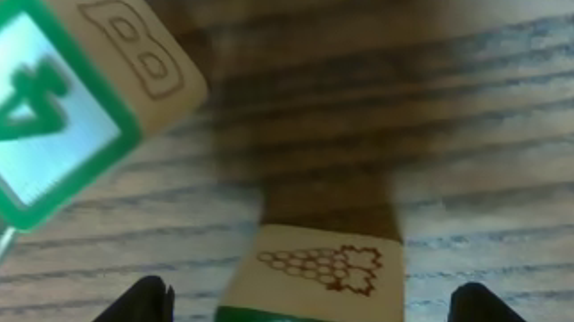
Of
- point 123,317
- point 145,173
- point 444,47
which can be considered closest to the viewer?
point 123,317

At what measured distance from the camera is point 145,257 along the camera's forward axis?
129 millimetres

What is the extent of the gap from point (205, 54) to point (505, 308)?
69mm

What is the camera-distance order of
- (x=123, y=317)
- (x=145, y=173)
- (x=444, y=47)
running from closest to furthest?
(x=123, y=317), (x=444, y=47), (x=145, y=173)

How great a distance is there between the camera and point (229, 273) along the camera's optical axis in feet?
0.416

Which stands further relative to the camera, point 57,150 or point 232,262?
point 232,262

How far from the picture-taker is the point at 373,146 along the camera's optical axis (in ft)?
0.366

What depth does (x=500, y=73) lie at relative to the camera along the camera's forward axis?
0.336ft

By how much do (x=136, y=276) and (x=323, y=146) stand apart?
0.170 ft

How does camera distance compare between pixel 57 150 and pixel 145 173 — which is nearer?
pixel 57 150

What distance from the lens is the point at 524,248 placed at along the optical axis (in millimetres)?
112

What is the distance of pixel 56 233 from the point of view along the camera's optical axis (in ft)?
0.433

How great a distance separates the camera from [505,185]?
109 millimetres

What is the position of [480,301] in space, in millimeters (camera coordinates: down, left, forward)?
(20, -28, 83)

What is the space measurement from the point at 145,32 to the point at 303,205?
0.149 ft

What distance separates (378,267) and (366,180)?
1.7cm

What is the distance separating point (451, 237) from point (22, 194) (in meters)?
0.077

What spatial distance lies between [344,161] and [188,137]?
3.2 centimetres

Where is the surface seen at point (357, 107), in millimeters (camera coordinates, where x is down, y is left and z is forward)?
(-10, -14, 110)

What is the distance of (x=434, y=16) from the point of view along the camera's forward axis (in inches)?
3.99

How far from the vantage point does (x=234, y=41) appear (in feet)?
0.361

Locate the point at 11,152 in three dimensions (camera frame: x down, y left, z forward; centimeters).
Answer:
(-0.2, 4.2, 9.1)
